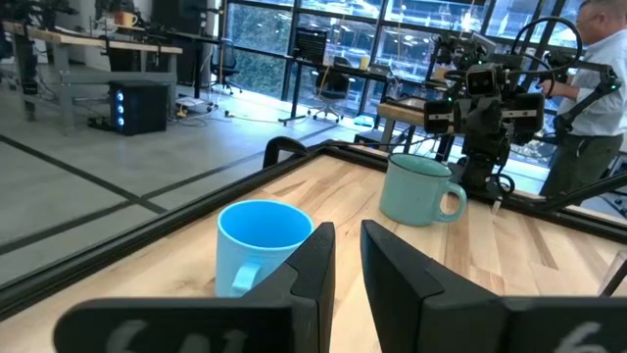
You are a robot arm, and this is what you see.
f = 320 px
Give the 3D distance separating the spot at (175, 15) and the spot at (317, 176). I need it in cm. 377.0 cm
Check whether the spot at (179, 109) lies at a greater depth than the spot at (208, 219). yes
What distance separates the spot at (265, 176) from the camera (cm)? 59.9 cm
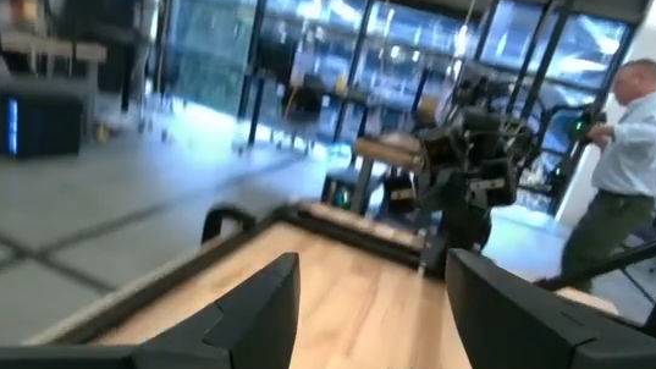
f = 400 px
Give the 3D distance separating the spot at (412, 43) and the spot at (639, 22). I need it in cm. 210.7 cm
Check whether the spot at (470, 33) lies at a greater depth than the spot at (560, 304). yes
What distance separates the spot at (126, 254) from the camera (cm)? 209.5 cm
